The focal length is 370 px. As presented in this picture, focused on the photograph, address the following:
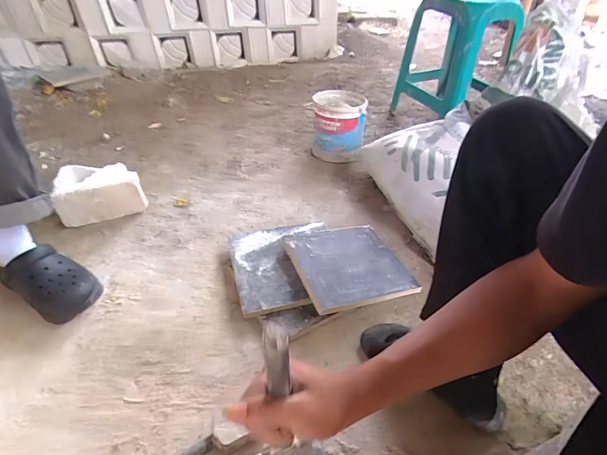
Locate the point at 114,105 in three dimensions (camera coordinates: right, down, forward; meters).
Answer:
(-0.755, -0.492, 1.567)

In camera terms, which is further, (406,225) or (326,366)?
(406,225)

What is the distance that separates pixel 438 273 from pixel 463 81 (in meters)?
1.035

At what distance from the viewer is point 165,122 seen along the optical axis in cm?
146.8

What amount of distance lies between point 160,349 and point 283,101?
1.226 meters

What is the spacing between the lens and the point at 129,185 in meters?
0.975

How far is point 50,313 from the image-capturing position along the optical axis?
2.379ft

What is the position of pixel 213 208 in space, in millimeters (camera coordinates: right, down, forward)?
(-250, -53, 1073)

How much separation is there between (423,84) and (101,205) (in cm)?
147.5

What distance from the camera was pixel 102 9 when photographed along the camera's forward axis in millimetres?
1657

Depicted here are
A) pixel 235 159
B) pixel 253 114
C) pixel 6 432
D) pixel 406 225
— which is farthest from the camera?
pixel 253 114

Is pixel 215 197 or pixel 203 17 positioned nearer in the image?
pixel 215 197

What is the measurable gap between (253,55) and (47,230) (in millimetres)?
1466

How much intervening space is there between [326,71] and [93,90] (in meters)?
1.042

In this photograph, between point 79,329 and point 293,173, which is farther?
point 293,173

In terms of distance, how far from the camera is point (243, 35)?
191.9 centimetres

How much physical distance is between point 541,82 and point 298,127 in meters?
0.847

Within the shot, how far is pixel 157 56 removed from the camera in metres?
1.795

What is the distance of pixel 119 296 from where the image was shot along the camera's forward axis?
0.814 meters

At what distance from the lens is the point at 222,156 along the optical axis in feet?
4.165

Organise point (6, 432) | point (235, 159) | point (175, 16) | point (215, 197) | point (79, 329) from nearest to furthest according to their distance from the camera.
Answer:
point (6, 432) → point (79, 329) → point (215, 197) → point (235, 159) → point (175, 16)

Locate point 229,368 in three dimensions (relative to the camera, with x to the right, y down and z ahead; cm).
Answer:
(-13.4, 26.1, 70.0)

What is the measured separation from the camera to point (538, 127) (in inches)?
16.53
